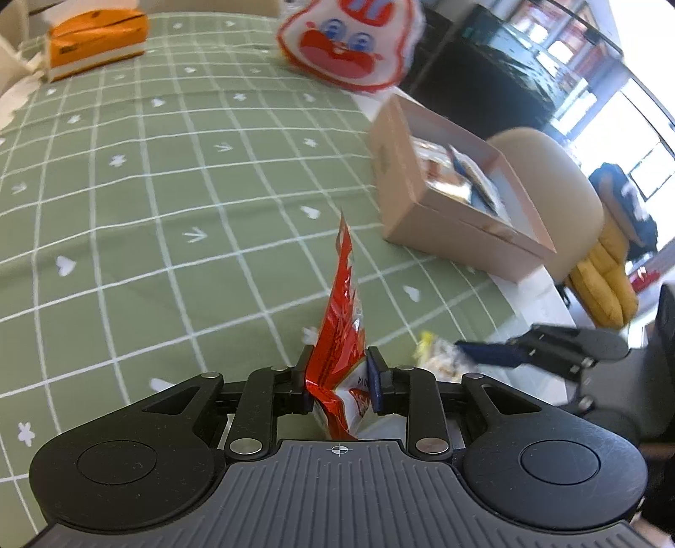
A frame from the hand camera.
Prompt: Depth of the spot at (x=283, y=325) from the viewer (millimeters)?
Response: 197 mm.

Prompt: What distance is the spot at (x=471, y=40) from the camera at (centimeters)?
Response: 160.3 cm.

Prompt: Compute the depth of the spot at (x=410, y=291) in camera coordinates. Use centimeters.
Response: 25.9 cm.

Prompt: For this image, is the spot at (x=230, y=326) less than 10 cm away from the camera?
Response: Nope.

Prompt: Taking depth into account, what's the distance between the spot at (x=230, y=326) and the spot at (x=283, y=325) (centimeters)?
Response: 3.4 cm.

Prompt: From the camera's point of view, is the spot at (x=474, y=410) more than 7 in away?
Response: Nope.

